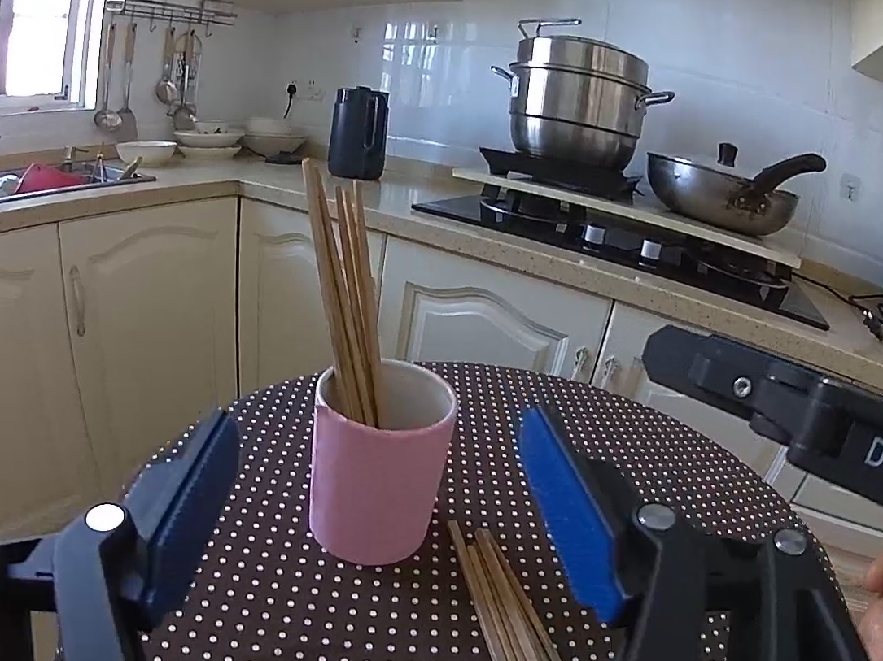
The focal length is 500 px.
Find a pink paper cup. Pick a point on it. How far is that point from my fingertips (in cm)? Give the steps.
Where the fingertips would meet: at (376, 419), depth ≈ 13.1 cm
Pink paper cup: at (375, 483), depth ≈ 26.3 cm
Forward = object depth − fingertip depth = 26.3 − 13.1 = 13.2 cm
Right of the fingertips ≈ -0.1 cm
Down from the fingertips ≈ 7.2 cm
Distance = √(forward² + right² + down²) = √(13.2² + (-0.1)² + 7.2²) = 15.0 cm
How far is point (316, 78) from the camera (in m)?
1.668
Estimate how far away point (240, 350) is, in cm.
125.5
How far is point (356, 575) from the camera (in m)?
0.276
